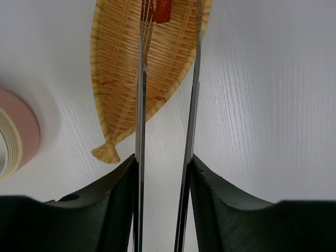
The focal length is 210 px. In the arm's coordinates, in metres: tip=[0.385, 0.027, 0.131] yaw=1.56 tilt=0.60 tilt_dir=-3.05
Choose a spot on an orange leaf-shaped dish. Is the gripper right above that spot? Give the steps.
Orange leaf-shaped dish: at (120, 79)
Spot straight below the gripper: (169, 119)
Error right in the image ≈ -0.056 m
Error up in the image ≈ 0.049 m
Image right, in the arm's axes = (cos(yaw), sin(yaw)) = (cos(1.56), sin(1.56)) = (0.011, 1.000)
Image up, in the arm's axes = (-sin(yaw), cos(yaw)) = (-1.000, 0.011)
Move = error right × image right + error up × image up = -0.056 × (0.011, 1.000) + 0.049 × (-1.000, 0.011) = (-0.050, -0.055) m
New position = tip + move = (0.385, 0.027) + (-0.050, -0.055) = (0.335, -0.028) m
Length of the move = √((-0.050)² + (-0.055)²) = 0.074 m
Lined up (within 0.02 m)? 0.074 ≥ 0.02, so no
